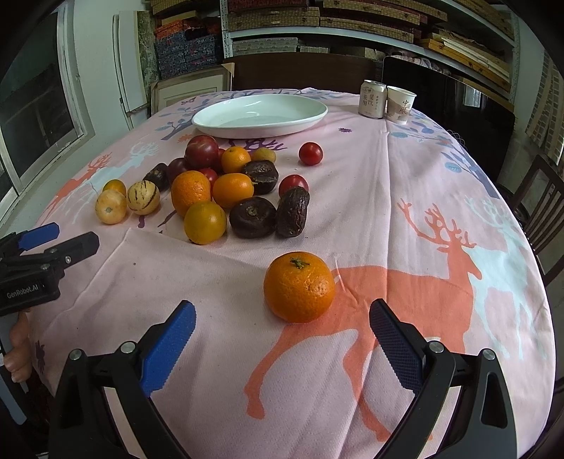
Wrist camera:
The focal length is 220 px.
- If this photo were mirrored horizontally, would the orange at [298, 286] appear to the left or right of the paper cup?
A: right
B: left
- A: right
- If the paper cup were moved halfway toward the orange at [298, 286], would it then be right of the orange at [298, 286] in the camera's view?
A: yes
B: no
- A: yes
